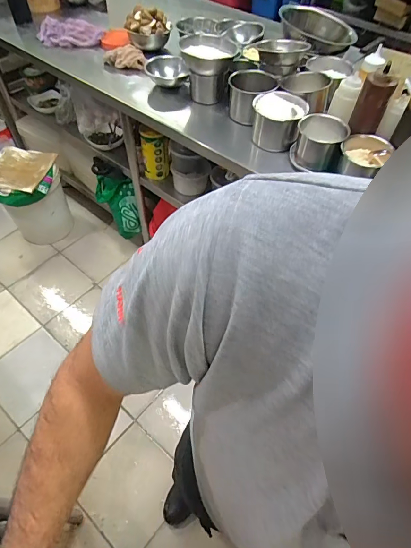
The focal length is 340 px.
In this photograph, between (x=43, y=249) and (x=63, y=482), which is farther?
(x=43, y=249)

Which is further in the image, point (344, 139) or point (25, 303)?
point (25, 303)

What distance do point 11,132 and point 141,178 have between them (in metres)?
0.965

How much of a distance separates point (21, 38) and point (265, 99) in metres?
0.981

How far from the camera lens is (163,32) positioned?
1.161m

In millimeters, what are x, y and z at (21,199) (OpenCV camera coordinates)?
(-776, -316, 1445)

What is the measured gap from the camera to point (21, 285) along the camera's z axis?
1623mm

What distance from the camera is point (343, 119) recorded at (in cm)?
84.9

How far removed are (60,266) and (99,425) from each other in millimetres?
1580

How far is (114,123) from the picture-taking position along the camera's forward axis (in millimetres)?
1466

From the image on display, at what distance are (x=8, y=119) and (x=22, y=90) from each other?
0.219 metres

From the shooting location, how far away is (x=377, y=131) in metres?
0.784

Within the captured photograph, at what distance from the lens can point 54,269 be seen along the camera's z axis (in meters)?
1.741

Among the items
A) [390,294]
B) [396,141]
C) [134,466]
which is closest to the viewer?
[390,294]

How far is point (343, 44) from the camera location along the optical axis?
41.84 inches

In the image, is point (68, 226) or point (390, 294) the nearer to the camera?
point (390, 294)

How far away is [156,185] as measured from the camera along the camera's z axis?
1.307 m

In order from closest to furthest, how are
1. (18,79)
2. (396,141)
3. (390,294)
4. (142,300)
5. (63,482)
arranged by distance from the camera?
(390,294)
(142,300)
(63,482)
(396,141)
(18,79)

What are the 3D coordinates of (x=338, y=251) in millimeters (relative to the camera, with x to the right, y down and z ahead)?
(65, -11, 167)

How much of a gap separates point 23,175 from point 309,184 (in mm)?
1639

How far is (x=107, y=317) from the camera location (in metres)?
0.266

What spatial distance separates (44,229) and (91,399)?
1.595 meters

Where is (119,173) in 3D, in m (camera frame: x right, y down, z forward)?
(-0.353, -0.415, 1.411)
